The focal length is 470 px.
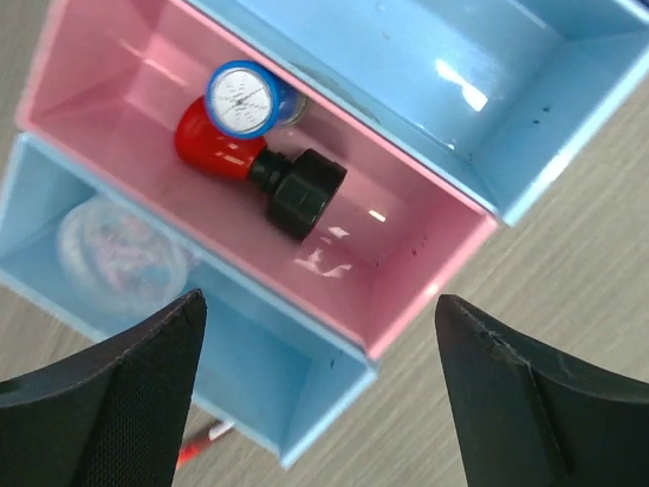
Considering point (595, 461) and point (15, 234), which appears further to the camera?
point (15, 234)

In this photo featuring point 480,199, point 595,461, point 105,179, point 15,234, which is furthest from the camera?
point 15,234

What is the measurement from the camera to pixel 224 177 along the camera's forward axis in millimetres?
220

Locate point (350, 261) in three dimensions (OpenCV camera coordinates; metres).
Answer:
(0.013, 0.009, 0.237)

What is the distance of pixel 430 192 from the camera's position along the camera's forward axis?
0.754 feet

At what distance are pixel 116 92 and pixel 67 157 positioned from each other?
6.0cm

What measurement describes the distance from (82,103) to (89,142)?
2.6 cm

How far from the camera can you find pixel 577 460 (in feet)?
0.219

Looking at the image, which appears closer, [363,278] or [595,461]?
[595,461]

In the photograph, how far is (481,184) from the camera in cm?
18.3

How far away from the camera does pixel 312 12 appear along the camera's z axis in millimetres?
208

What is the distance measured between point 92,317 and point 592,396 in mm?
211

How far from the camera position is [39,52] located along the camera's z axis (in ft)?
0.538

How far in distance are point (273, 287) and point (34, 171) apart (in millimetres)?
110

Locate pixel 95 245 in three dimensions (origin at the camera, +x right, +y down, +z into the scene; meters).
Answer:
(-0.107, 0.001, 0.219)

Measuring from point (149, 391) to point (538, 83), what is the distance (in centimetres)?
19.5

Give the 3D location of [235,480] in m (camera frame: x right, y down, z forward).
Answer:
(-0.064, 0.171, 0.334)

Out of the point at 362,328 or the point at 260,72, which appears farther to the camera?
the point at 362,328

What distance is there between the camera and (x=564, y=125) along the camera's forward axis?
0.154 m

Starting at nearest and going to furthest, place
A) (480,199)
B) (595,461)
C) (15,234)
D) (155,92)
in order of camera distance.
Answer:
(595,461), (480,199), (15,234), (155,92)

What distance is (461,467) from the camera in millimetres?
296

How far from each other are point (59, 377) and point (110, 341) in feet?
0.069

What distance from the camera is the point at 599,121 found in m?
0.140
